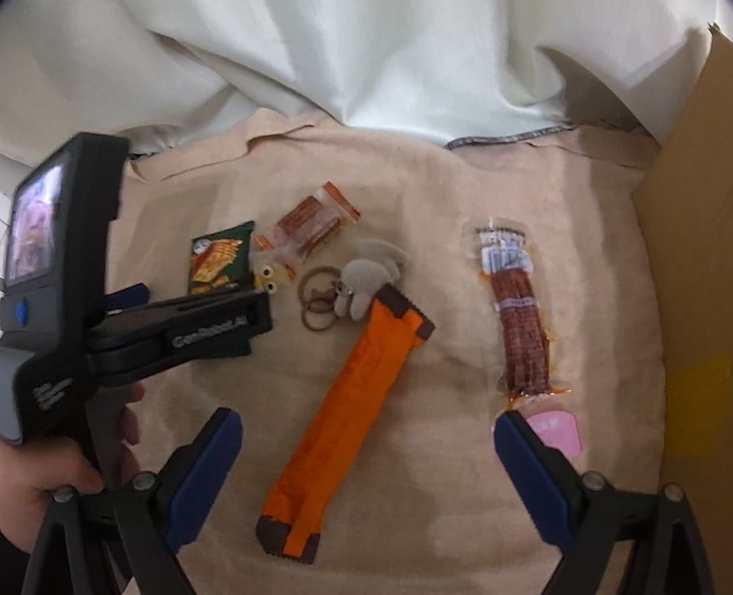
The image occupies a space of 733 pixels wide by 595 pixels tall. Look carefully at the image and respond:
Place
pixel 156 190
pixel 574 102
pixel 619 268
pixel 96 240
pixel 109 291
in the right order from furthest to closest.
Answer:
pixel 156 190 → pixel 109 291 → pixel 574 102 → pixel 619 268 → pixel 96 240

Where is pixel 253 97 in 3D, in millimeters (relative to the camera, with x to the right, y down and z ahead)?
(-98, -177, 237)

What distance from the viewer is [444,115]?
0.235 meters

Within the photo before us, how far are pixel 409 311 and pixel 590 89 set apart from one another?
24.6 centimetres

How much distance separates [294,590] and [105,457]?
12.6 centimetres

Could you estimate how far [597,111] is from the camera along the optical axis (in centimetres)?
20.8

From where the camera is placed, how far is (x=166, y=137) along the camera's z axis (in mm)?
304

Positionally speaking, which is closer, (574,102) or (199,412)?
(199,412)

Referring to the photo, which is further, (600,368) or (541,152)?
(541,152)

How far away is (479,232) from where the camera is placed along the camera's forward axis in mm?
190

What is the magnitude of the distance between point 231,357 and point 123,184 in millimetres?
297

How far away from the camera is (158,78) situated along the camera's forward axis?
0.642ft

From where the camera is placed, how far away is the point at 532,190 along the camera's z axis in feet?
0.654

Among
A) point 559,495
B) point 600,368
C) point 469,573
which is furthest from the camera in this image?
point 600,368

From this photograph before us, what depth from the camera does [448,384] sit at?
0.161 metres

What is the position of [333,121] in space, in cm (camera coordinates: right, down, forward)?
(-2.8, -14.7, 24.6)

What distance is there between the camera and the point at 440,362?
0.545ft

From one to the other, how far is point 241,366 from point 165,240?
145 mm

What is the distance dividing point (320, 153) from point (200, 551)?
29.8 cm

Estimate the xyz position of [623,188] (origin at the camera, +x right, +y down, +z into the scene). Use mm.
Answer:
(201, -90, 189)

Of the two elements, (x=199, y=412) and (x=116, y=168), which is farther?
(x=199, y=412)

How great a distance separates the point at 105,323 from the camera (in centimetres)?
9.9

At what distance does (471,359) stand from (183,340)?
13.8 centimetres
